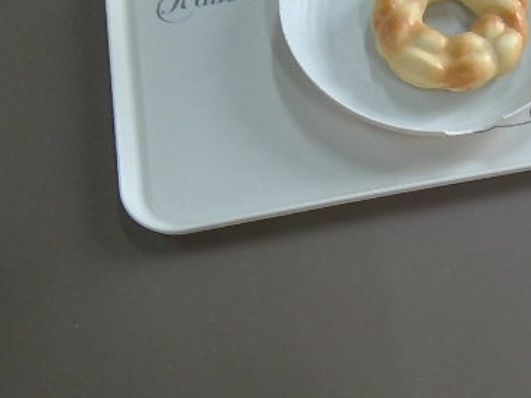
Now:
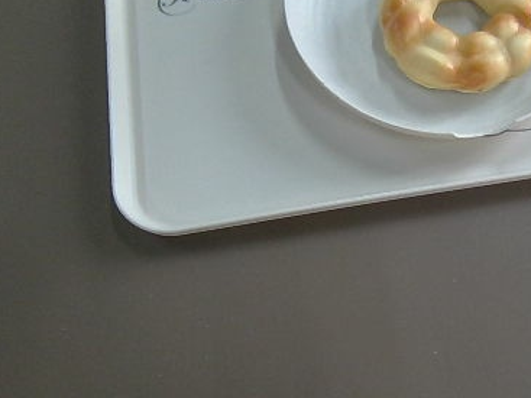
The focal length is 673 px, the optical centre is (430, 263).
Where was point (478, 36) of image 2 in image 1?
[465, 37]
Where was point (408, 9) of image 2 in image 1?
[398, 12]
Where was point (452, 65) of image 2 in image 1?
[441, 66]
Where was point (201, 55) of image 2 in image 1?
[201, 60]
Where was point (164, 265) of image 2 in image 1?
[171, 263]
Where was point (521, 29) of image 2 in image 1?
[507, 29]
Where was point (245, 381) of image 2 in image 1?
[251, 371]
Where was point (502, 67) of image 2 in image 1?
[490, 66]
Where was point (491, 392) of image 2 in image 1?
[484, 376]
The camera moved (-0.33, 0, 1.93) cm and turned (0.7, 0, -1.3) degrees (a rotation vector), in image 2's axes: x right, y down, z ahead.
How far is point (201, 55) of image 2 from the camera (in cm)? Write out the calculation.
Same point in image 1: (201, 60)
Lens distortion: small
Corrected for the turn = (201, 60) rotated by (-0.7, 0, 1.3) degrees = (206, 64)
Disparity in y = 64 − 55 = 9 px, too small to triangulate
Depth by eye ≈ 42.7 cm
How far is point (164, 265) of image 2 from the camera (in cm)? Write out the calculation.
Same point in image 1: (171, 263)
Lens distortion: small
Corrected for the turn = (171, 263) rotated by (-0.7, 0, 1.3) degrees = (171, 265)
Disparity in x = 171 − 164 = 7 px, too small to triangulate
Depth by eye ≈ 38.2 cm
